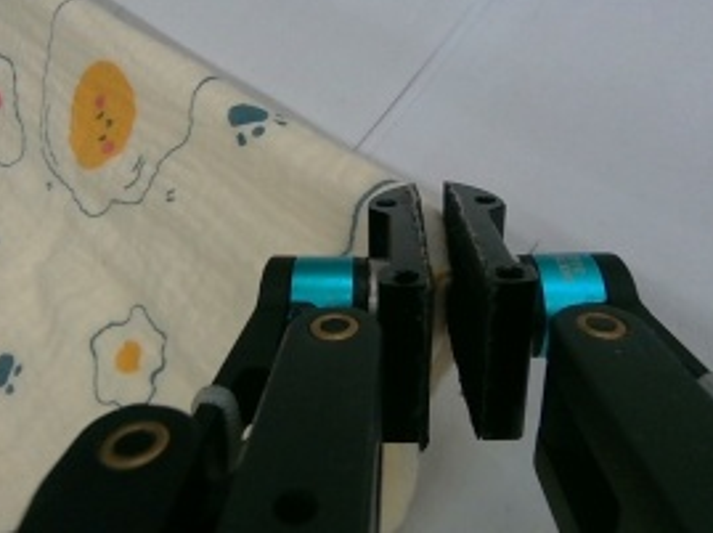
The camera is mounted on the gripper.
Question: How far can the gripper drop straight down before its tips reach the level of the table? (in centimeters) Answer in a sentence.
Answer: The drop is 3.3 cm.

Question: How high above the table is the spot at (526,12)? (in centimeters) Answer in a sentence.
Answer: It's 0.0 cm up.

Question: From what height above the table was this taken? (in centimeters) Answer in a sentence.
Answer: It's 13.3 cm up.

